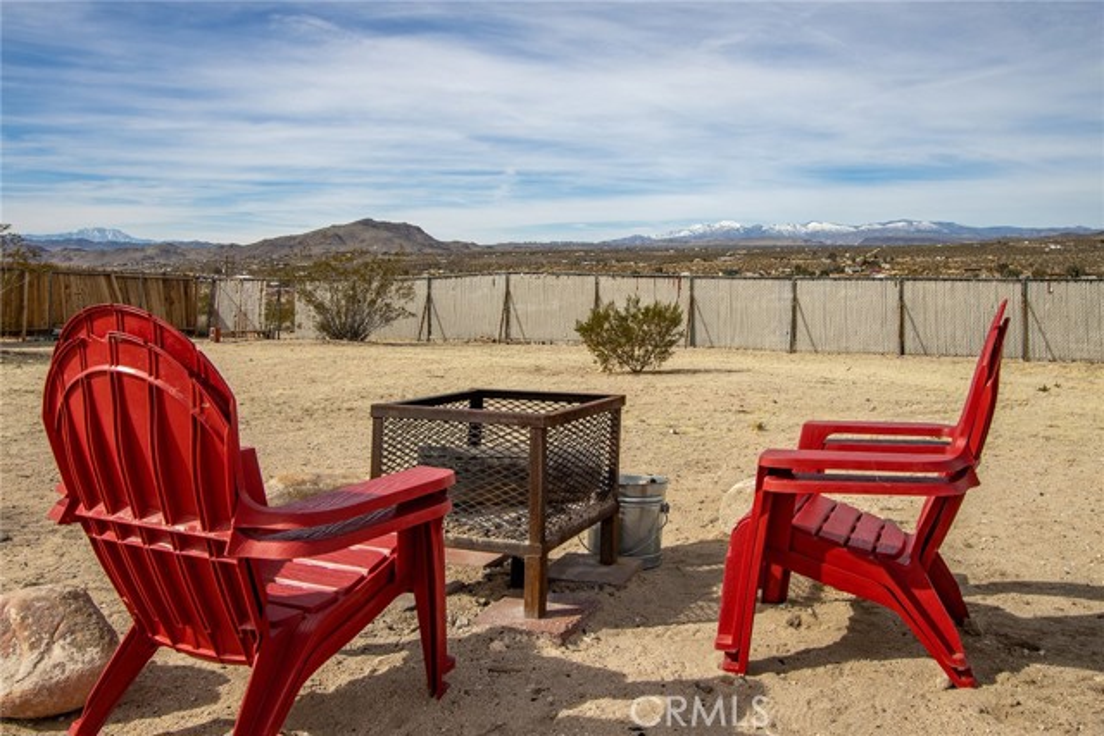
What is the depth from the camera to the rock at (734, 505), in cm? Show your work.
Opposite edges: (755, 480), (718, 523)
Real size parallel to the image plane ≈ 32.4 cm
Size in the image = √((755 − 718)² + (523 − 480)²) = 57 px
Focal length ≈ 1060 px
Distance from the camera = focal length × real size / size in the image = 1060 × 32.4 / 57 = 602.5 cm
